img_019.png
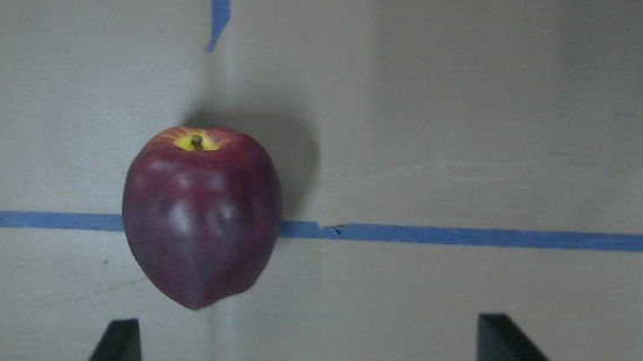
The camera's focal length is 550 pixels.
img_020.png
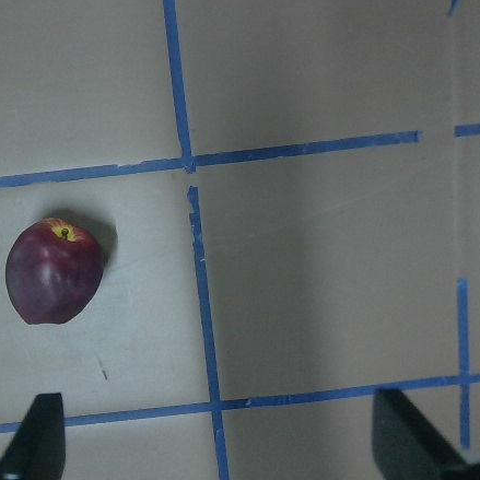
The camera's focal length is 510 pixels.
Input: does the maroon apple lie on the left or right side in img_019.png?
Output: Left
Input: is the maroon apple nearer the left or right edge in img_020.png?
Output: Left
